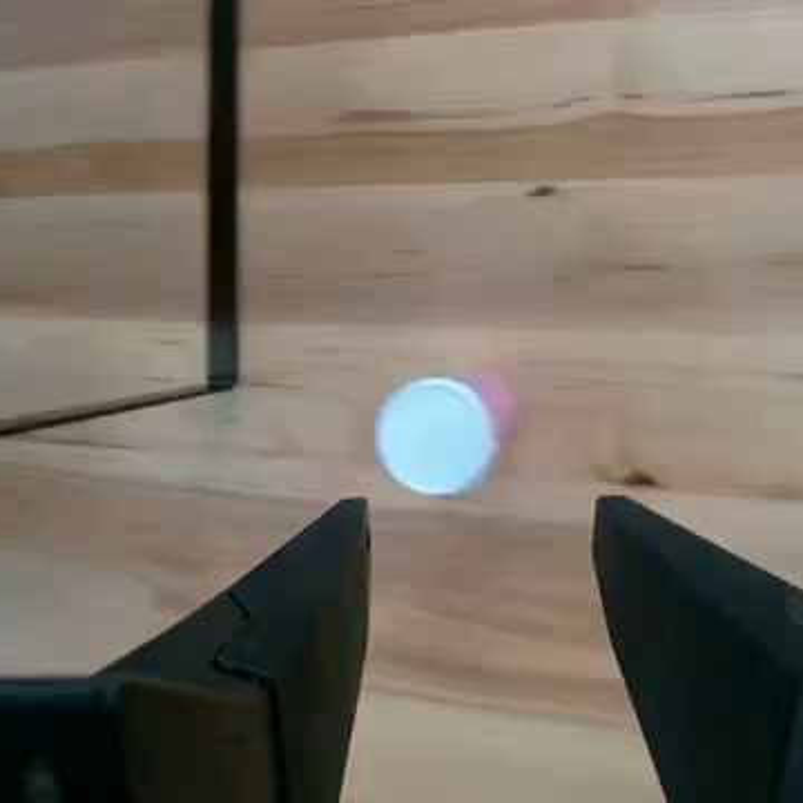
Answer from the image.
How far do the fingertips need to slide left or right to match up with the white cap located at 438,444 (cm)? 0.8 centimetres to the left
